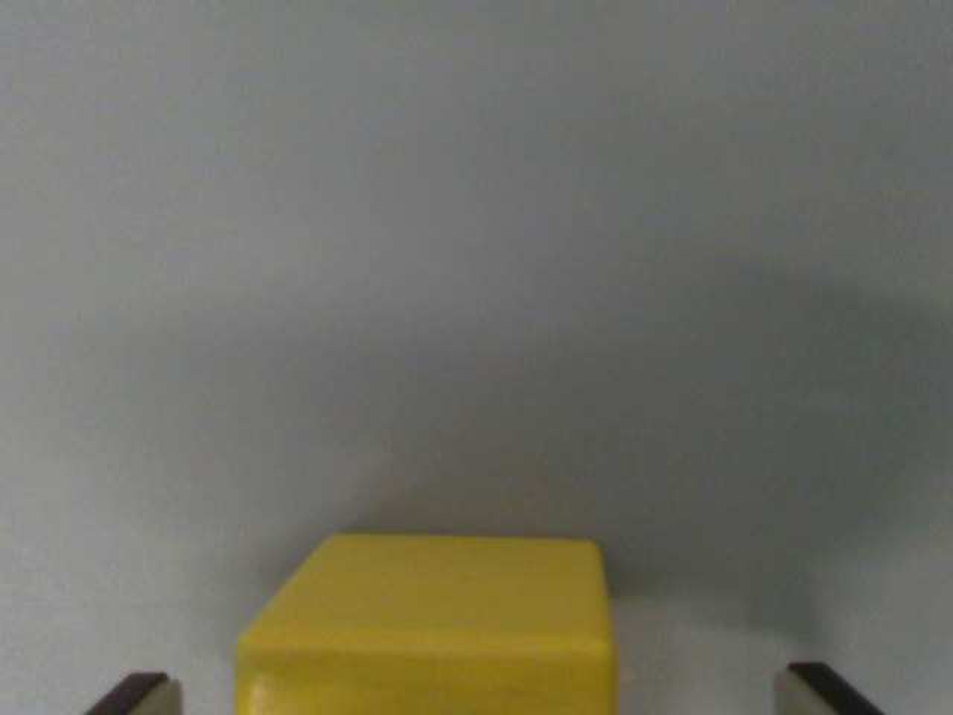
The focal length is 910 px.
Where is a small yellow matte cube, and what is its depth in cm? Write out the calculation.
Position in the image: (389, 624)
Endpoints: (252, 624), (611, 624)
Apparent span = 611 - 252 = 359 px
True span ≈ 4.6 cm
Distance = focal length × true span / apparent span = 910 × 4.6 / 359 = 11.7 cm
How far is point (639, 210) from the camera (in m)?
0.14
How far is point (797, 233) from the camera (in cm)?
14.2
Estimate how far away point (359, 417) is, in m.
0.15
